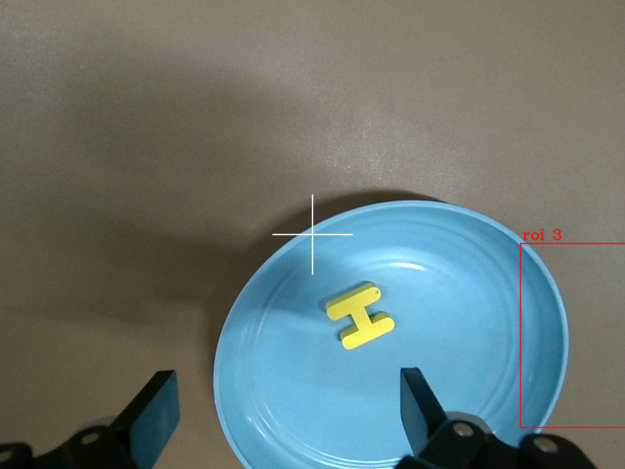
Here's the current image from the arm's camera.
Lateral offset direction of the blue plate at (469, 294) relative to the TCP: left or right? Right.
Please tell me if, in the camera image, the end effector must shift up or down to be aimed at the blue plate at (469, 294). Up.
